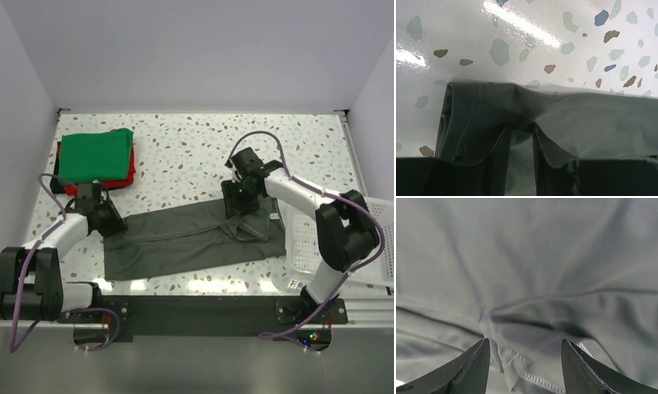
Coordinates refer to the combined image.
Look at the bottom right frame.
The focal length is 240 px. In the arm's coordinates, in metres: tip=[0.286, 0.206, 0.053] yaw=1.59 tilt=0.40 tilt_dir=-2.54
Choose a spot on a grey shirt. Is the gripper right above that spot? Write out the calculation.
Grey shirt: pixel (528, 247)
Going straight down, the gripper lands at: (537, 311)
Error right in the image ≈ -0.007 m
Error up in the image ≈ 0.050 m
Image right, in the arm's axes = (cos(yaw), sin(yaw)) = (cos(1.59), sin(1.59)) = (-0.019, 1.000)
Image up, in the arm's axes = (-sin(yaw), cos(yaw)) = (-1.000, -0.019)
Move = error right · image right + error up · image up = -0.007 · (-0.019, 1.000) + 0.050 · (-1.000, -0.019) = (-0.050, -0.008) m
Goal = tip + move = (0.286, 0.206) + (-0.050, -0.008) = (0.236, 0.198) m
Distance to move = √((-0.050)² + (-0.008)²) = 0.051 m
Lined up (within 0.02 m)? 0.051 ≥ 0.02, so no
